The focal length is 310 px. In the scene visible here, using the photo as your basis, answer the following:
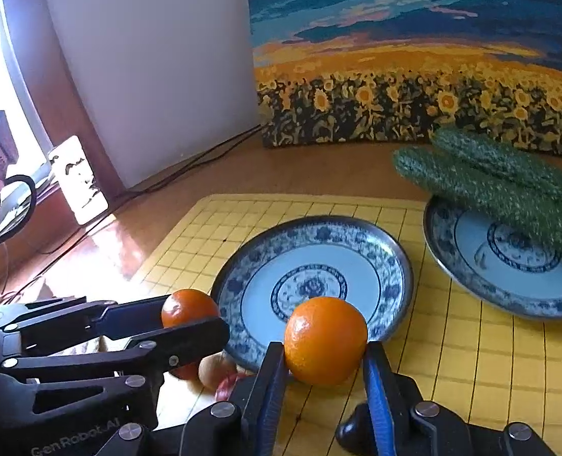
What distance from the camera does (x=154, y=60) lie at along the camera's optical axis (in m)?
0.467

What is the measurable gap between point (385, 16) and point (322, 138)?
202mm

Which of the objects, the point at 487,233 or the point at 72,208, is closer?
the point at 487,233

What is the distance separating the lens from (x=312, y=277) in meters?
0.230

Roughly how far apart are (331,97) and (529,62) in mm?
280

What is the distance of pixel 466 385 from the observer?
5.32 inches

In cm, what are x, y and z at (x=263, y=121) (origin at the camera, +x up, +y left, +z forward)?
(16.6, 3.0, 46.6)

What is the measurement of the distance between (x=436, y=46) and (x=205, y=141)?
0.415m

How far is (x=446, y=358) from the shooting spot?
15.3 cm

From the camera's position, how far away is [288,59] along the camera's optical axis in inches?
16.21

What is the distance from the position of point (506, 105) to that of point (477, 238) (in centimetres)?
23.2

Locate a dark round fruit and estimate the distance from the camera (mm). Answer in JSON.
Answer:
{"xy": [354, 429], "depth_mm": 120}

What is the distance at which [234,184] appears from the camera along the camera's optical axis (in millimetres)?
413

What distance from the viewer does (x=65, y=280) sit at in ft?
1.243

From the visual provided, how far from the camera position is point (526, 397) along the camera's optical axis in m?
0.113

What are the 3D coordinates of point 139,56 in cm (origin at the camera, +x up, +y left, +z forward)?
(31.0, 25.9, 45.4)

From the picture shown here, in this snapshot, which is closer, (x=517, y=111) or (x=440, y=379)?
(x=440, y=379)

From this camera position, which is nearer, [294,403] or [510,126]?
[294,403]

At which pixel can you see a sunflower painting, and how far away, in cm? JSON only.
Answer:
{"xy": [423, 47], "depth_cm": 32.4}
